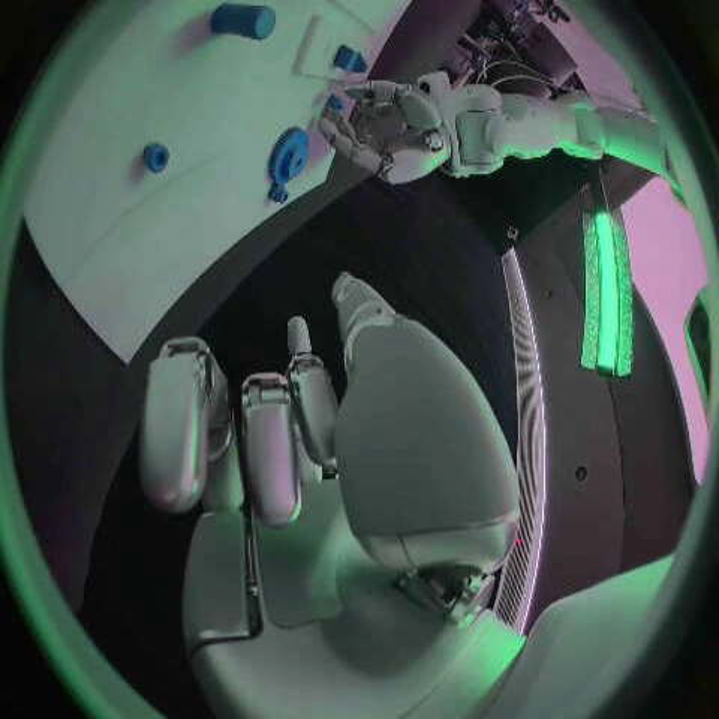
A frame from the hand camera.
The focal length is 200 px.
shallower of the spot at pixel (312, 149) and the spot at pixel (264, 155) = spot at pixel (264, 155)
measured depth of the spot at pixel (276, 153) (centimeters) = 17
camera-to-spot at pixel (192, 262) distance (centimeters) = 16
sensor-to-spot at pixel (267, 180) distance (centimeters) = 19
the spot at pixel (294, 171) z distance from camera (centimeters) = 20
line length the spot at pixel (312, 149) to the spot at pixel (192, 262) (centimeters) = 21
the spot at pixel (196, 231) camera depth (centimeters) = 14
the spot at pixel (264, 155) to the spot at pixel (196, 231) straight line (centimeters) = 10
